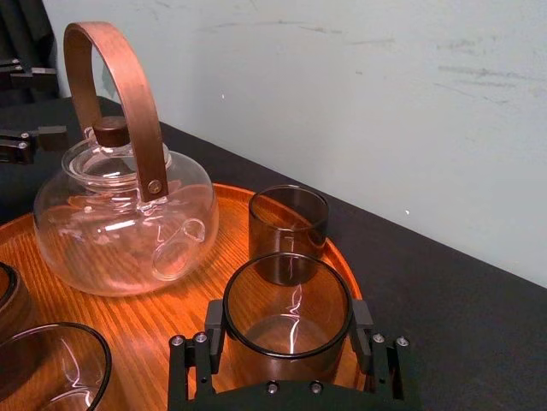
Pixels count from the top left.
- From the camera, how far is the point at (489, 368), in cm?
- 22.7 cm
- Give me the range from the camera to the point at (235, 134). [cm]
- 50.4 cm
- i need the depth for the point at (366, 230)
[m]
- 0.356 m
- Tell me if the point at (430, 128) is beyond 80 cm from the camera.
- No
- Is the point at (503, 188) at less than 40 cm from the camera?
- Yes
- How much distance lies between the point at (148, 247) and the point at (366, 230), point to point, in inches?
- 8.7 in
